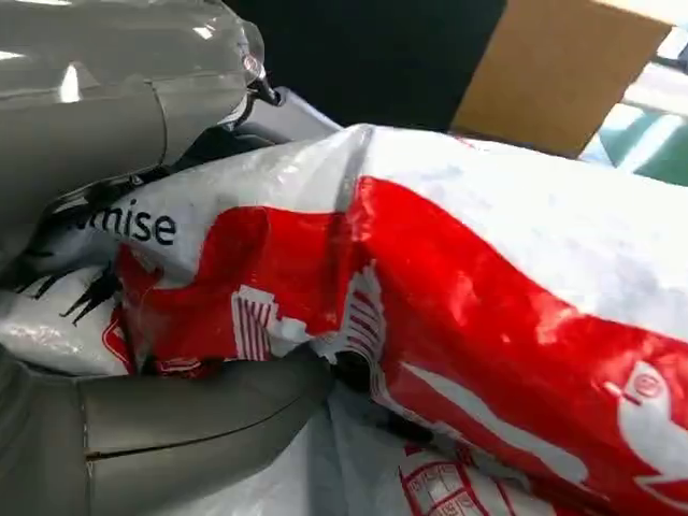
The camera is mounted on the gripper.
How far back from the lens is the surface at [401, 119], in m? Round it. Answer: ~0.26m
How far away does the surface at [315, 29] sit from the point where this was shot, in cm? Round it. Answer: ~23cm
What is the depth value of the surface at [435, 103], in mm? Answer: ~249mm
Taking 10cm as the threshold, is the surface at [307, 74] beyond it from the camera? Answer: yep
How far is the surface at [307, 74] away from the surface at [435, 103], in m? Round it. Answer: ~0.07m
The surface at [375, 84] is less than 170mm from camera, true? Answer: nope
